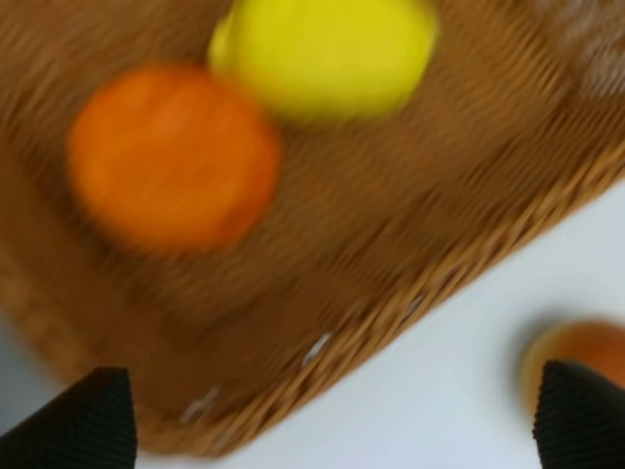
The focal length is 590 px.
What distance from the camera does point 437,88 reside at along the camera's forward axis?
0.996 ft

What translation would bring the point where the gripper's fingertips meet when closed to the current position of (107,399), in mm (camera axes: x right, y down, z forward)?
(-40, -2, -18)

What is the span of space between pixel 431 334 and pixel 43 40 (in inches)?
9.03

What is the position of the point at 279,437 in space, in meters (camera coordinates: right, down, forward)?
(-0.017, 0.090, 0.269)

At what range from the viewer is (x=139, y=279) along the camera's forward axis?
26.0 centimetres

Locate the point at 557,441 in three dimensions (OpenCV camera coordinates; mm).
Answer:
(42, 36, 106)

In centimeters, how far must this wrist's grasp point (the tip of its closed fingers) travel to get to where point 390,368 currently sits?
16.7

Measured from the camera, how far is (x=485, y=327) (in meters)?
0.30

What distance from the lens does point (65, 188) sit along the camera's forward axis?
0.26m

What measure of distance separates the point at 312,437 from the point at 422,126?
0.16 m

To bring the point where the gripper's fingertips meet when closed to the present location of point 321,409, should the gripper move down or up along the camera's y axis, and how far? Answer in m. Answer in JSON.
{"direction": "down", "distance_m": 0.049}

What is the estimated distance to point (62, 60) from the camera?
0.28 meters

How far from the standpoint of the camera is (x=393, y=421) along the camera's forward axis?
280 mm

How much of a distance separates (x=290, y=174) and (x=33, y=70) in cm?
12.5

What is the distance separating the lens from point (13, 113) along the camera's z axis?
0.874ft

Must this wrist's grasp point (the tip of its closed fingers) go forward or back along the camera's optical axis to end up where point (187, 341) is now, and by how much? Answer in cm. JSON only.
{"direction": "forward", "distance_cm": 13.4}

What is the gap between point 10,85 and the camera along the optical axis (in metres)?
0.27

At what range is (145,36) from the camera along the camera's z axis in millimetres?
285

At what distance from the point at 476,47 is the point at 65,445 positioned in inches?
11.15

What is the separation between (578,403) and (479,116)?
225 millimetres

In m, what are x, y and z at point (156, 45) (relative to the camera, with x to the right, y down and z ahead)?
(-0.077, -0.092, 0.285)

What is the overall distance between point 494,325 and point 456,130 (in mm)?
101
